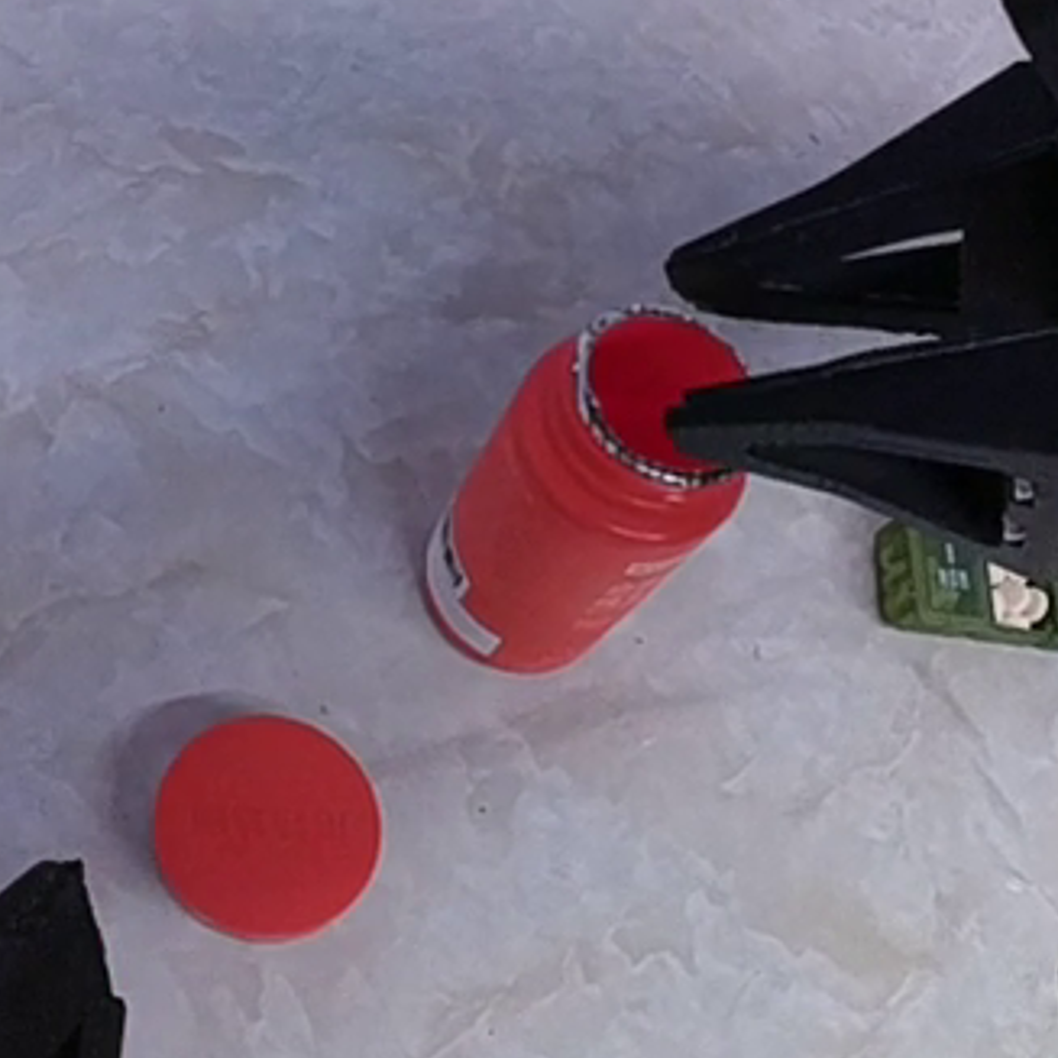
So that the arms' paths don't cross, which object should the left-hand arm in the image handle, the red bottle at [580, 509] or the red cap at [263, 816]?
the red cap
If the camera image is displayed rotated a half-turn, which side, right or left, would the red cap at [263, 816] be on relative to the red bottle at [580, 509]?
right
